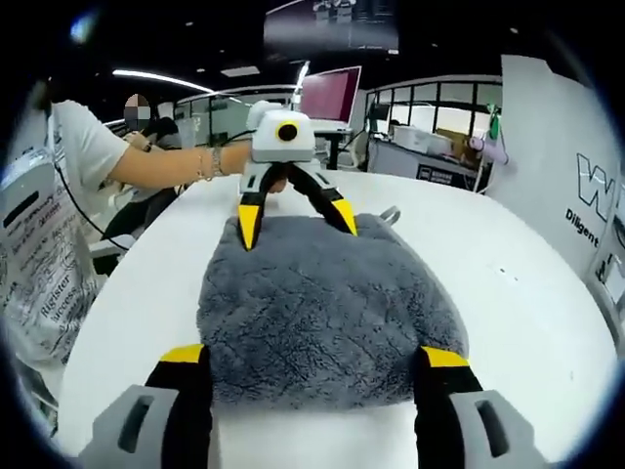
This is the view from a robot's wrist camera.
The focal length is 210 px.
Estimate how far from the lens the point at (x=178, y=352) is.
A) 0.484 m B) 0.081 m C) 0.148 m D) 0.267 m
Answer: B
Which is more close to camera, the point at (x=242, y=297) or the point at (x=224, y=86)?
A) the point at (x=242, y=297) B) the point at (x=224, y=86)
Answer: A
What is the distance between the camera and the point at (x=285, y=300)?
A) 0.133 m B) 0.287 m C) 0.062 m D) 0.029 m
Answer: A
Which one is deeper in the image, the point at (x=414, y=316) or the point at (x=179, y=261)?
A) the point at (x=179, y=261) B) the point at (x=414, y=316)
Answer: A
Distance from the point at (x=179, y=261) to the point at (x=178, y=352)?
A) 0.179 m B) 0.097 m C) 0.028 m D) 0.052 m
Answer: A
